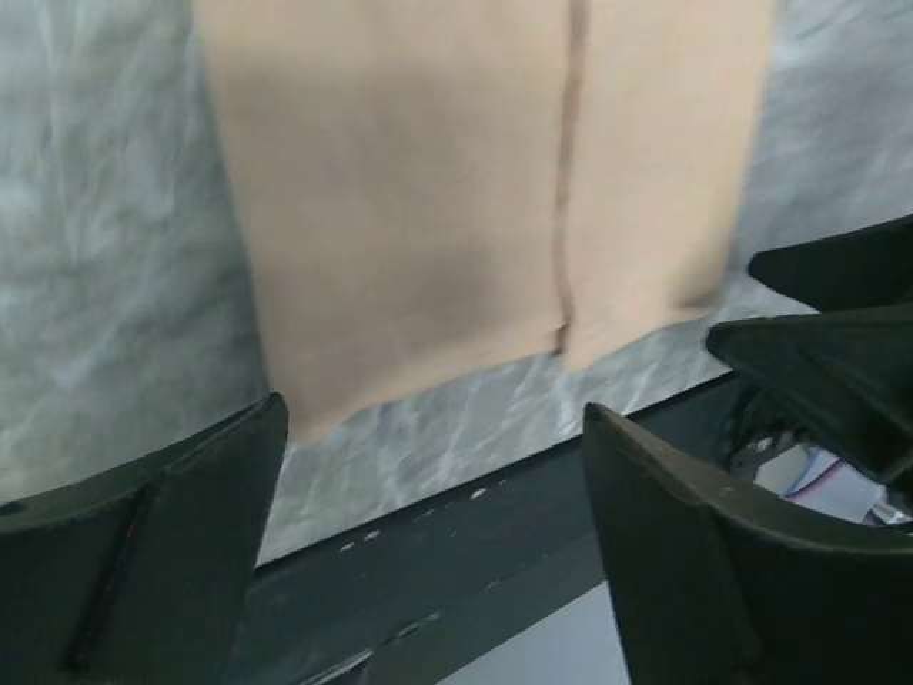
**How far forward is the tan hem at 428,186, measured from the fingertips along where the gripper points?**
75 mm

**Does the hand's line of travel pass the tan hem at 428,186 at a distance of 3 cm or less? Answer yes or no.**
Yes

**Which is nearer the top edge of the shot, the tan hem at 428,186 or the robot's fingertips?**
The tan hem at 428,186

